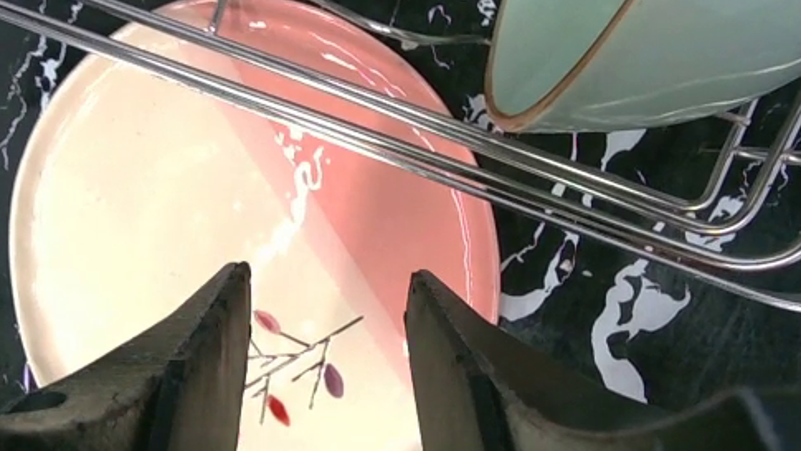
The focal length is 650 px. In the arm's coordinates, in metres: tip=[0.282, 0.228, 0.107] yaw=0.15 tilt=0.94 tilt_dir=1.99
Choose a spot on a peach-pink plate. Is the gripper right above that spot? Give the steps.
Peach-pink plate: pixel (152, 184)
Where the gripper would land: (411, 257)
Gap right in the image ≈ -0.107 m
Gap up in the image ≈ 0.028 m
Image right, in the arm's axes = (cos(yaw), sin(yaw)) = (cos(0.15), sin(0.15)) = (0.989, 0.149)
Image up, in the arm's axes = (-sin(yaw), cos(yaw)) = (-0.149, 0.989)
Move = gap right × image right + gap up × image up = -0.107 × (0.989, 0.149) + 0.028 × (-0.149, 0.989) = (-0.110, 0.012) m
Goal = tip + move = (0.282, 0.228) + (-0.110, 0.012) = (0.172, 0.240) m
Length of the move = √((-0.110)² + 0.012²) = 0.111 m
Lined up (within 0.02 m)? 0.111 ≥ 0.02, so no
